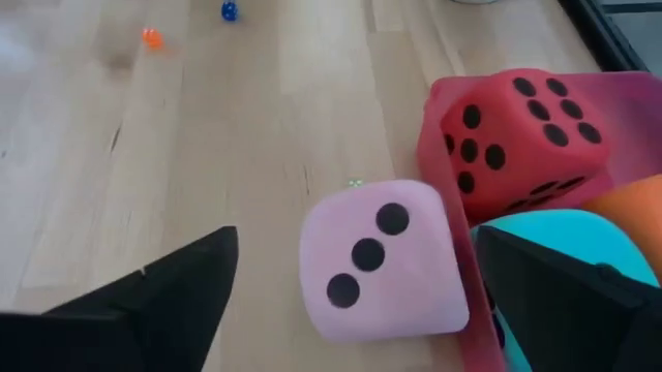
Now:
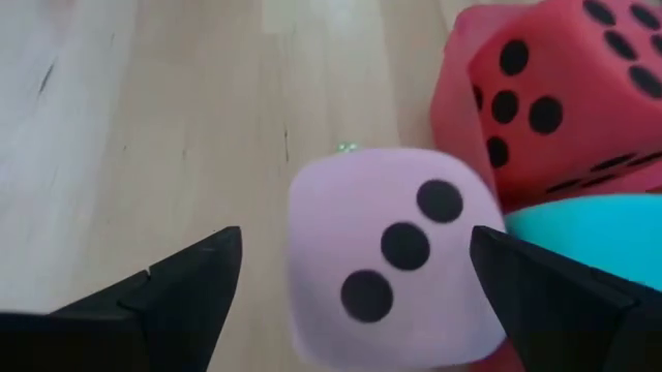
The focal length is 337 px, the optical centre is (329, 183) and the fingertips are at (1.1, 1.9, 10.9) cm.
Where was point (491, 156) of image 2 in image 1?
[462, 185]
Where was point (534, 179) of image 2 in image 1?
[493, 201]
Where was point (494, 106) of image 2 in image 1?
[462, 150]
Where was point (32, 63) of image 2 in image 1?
[104, 125]
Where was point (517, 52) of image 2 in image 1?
[473, 113]
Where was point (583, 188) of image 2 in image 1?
[531, 206]
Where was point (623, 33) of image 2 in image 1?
[540, 101]
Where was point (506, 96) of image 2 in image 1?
[469, 143]
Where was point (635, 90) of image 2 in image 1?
[548, 140]
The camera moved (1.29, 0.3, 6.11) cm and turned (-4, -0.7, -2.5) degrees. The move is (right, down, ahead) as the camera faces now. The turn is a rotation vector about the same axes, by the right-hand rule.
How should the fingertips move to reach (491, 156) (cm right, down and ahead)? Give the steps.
In image 1: (462, 185)
Lens distortion: small
With the camera's turn undone = (462, 185) rotated by (4, 0.7, 2.5) degrees = (467, 167)
Disparity in x = 467 - 491 = -24 px
Pixels from centre = 467 - 329 = 138 px
Depth = (focal length * move right - pixels from centre * move ahead) / disparity = (337 * 1.29 - 138 * 6.11) / (-24) = (434.73 - 843.18) / (-24) = -408.45 / (-24) = 17.0 cm
Right of the camera = (x - centre x) * depth / focal length = (491 - 329) * 17.0 / 337 = 8.2 cm
Down from the camera = (y - centre y) * depth / focal length = (156 - 183) * 17.0 / 337 = -1.4 cm
From the fingertips = (right, down, depth) - fingertips = (8.2, -1.4, 17.0) - (1.1, 1.9, 10.9) = (7.1, -3.3, 6.1) cm
Between the fingers? no
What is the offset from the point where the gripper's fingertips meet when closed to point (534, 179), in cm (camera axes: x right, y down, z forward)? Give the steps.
In image 1: (493, 201)
Lens distortion: small
With the camera's turn undone = (493, 201) rotated by (4, 0.7, 2.5) degrees = (497, 185)
Disparity in x = 497 - 534 = -37 px
Pixels from centre = 497 - 329 = 168 px
Depth = (focal length * move right - pixels from centre * move ahead) / disparity = (337 * 1.29 - 168 * 6.11) / (-37) = (434.73 - 1026.48) / (-37) = -591.75 / (-37) = 16.0 cm
Right of the camera = (x - centre x) * depth / focal length = (534 - 329) * 16.0 / 337 = 9.7 cm
Down from the camera = (y - centre y) * depth / focal length = (179 - 183) * 16.0 / 337 = -0.2 cm
From the fingertips = (right, down, depth) - fingertips = (9.7, -0.2, 16.0) - (1.1, 1.9, 10.9) = (8.6, -2.1, 5.1) cm
Between the fingers? no
